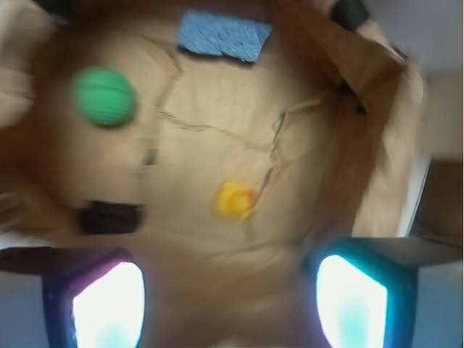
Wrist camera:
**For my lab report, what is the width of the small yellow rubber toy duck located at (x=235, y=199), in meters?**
Just about 0.034 m.

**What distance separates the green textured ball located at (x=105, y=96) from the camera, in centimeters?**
15.8 cm.

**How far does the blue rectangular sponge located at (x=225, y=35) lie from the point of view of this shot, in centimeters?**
18.2 cm or so.

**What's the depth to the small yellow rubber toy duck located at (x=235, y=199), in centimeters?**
Depth: 21.9 cm.

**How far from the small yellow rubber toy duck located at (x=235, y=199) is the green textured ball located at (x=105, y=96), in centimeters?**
About 13.3 cm apart.

